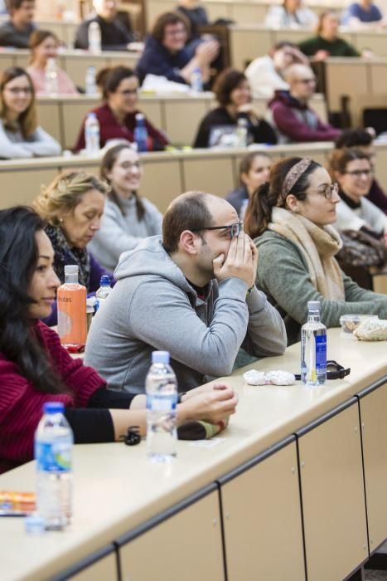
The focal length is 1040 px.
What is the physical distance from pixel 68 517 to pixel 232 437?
0.53m

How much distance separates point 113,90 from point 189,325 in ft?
14.9

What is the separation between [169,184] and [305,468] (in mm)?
4213

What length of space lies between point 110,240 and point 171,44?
3671mm

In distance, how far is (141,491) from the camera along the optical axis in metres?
1.82

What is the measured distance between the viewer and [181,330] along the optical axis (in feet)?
8.32

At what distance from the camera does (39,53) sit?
306 inches

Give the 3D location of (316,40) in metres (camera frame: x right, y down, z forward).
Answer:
(1.22, -2.48, 10.30)

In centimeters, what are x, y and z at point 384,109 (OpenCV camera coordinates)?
(172, -163, 938)

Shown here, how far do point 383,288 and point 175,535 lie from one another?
3.36 m

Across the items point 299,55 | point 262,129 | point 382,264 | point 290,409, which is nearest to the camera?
point 290,409

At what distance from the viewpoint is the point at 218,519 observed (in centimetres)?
197

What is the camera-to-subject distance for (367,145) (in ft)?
20.5

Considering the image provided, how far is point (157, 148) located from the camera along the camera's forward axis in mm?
6891

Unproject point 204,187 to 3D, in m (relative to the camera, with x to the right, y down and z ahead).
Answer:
(0.07, -0.65, 6.57)

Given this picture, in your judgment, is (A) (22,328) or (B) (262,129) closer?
(A) (22,328)

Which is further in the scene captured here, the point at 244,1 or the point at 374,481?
the point at 244,1

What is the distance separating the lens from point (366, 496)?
266cm

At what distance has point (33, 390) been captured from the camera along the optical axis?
81.4 inches

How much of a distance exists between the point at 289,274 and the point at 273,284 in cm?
6

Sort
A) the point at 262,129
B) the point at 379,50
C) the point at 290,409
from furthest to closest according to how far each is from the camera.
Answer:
the point at 379,50, the point at 262,129, the point at 290,409

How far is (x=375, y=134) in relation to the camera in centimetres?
916
